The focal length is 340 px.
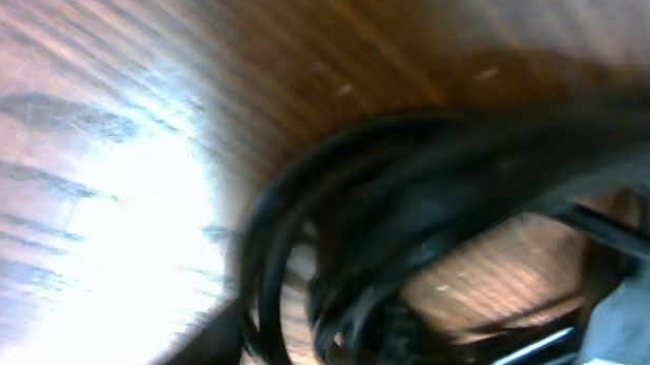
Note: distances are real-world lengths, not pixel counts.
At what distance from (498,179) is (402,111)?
22 millimetres

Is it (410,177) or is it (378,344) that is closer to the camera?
(410,177)

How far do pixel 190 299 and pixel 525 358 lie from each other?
0.101 meters

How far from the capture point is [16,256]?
84 mm

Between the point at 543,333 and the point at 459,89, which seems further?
the point at 543,333

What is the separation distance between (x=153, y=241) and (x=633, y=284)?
0.113 meters

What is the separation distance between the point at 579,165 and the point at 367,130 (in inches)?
1.49

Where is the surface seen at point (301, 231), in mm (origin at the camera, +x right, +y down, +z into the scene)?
(-5, 11, 76)

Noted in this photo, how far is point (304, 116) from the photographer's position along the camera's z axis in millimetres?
62

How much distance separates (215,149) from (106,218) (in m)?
0.033

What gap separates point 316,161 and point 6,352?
12.6 cm

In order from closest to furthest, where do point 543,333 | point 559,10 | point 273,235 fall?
point 559,10 → point 273,235 → point 543,333

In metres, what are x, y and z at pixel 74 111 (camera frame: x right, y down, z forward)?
(-0.045, -0.013, 0.061)

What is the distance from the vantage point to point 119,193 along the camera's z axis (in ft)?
0.237

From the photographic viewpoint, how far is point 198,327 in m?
0.103

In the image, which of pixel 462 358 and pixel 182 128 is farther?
pixel 462 358

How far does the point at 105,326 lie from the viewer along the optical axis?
0.102 meters

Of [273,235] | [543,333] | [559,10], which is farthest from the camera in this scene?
[543,333]

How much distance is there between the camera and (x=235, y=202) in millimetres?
74

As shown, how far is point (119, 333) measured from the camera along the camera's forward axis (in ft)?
0.343

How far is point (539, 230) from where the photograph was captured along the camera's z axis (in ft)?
0.265

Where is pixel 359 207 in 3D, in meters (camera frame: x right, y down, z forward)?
(0.007, 0.005, 0.069)

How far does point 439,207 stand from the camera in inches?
2.58
